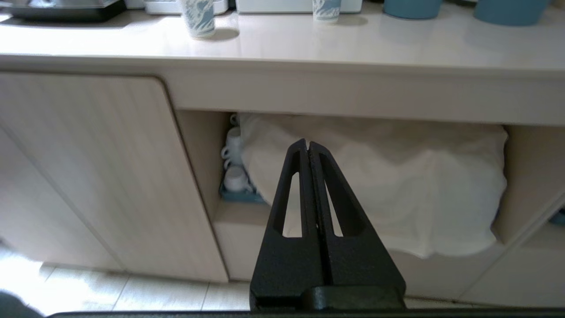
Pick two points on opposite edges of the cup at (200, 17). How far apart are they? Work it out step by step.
True span ≈ 5.5 cm
Endpoints: (183, 19), (213, 17)
Apparent span = √((213 - 183)² + (19 - 17)²) = 30 px
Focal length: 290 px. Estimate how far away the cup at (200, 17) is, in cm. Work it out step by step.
Distance from the camera = focal length × true span / apparent span = 290 × 5.5 / 30 = 53.2 cm
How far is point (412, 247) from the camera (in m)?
0.784
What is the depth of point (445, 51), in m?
0.499
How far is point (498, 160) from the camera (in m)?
0.755
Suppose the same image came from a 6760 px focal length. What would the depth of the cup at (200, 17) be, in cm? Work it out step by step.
Distance from the camera = focal length × true span / apparent span = 6760 × 5.5 / 30 = 1239.3 cm
